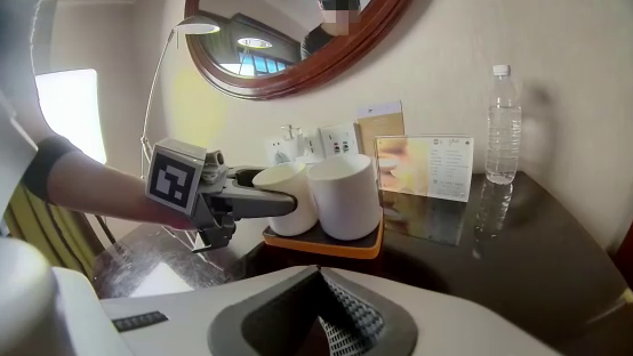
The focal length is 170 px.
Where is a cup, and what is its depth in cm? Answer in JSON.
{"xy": [343, 184], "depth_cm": 17.6}
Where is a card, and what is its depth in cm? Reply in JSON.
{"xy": [414, 166], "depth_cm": 28.5}
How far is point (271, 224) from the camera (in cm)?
24.6
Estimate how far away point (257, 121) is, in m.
0.485
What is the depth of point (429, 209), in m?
0.256
